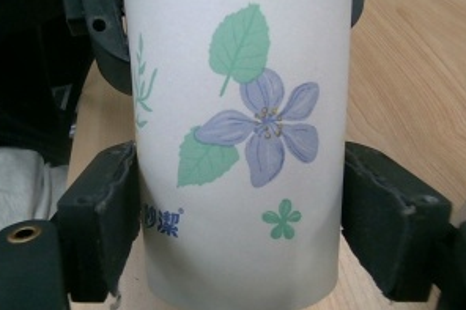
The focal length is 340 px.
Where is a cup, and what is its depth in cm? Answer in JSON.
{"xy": [238, 29], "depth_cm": 6.7}
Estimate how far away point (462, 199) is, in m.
0.21
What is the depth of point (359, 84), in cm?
29.5
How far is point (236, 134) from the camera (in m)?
0.07
